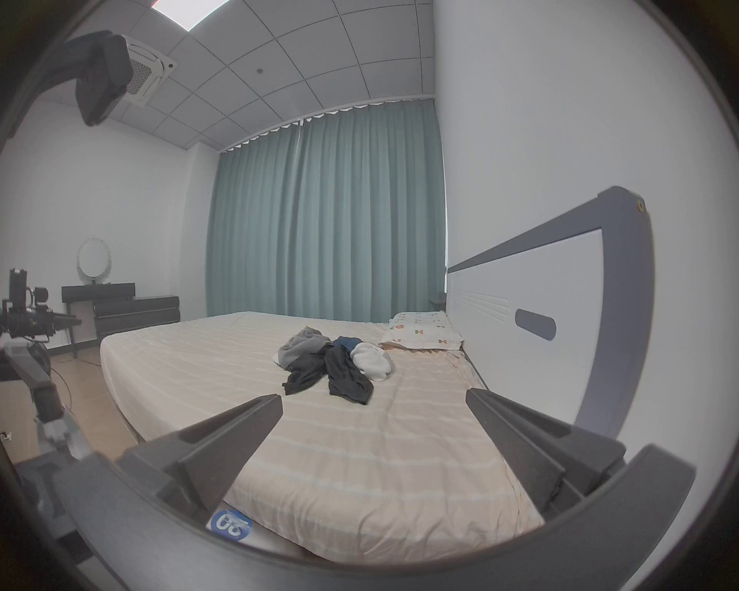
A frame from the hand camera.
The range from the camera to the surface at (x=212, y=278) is 8.2 feet.
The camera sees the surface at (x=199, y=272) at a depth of 8.0 feet.
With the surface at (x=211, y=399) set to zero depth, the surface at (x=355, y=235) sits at 5.0 feet.
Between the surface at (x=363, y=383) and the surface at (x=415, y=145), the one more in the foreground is the surface at (x=363, y=383).
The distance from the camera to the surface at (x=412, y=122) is 5.7 feet.
